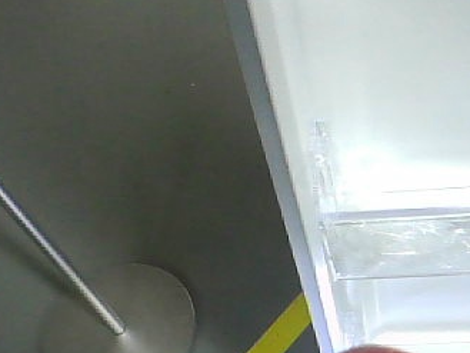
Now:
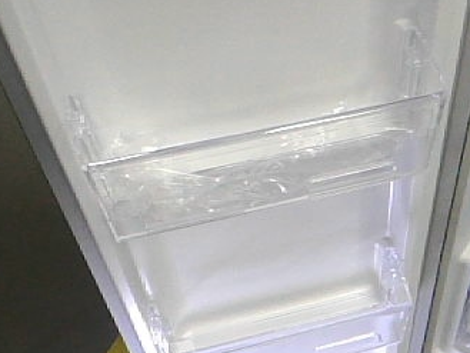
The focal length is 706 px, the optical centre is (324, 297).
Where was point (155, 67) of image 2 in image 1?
[415, 97]
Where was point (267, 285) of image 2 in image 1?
out of view
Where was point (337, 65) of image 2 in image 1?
out of view
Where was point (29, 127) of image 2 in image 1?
[267, 145]
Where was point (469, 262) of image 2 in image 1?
out of view
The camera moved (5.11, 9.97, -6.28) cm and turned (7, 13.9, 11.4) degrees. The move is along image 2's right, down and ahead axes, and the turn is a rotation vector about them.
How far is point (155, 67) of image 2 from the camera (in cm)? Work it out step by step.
Match in image 1: (415, 97)
Lens distortion: small
Corrected for the turn = (415, 97) rotated by (-7, -13.9, -11.4) degrees = (212, 190)
Parallax in y = 190 - 67 = 123 px
Pixels from centre = 190 - 297 = -107 px
Depth = (focal length × move down - pixels from centre × move ahead) / parallax = (706 × 9.97 - (-107) × (-6.28)) / 123 = (7038.82 - 671.96) / 123 = 6366.86 / 123 = 51.8 cm
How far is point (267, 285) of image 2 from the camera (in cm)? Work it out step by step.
Match in image 1: out of view, so can't triangulate
Depth ≈ 77.0 cm
